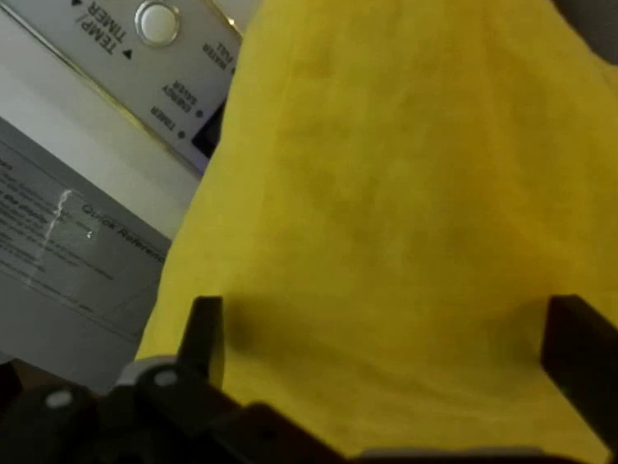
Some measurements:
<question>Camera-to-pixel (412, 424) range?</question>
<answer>approximately 16 cm</answer>
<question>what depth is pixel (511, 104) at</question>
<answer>approximately 15 cm</answer>
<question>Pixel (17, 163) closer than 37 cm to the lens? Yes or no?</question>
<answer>yes</answer>
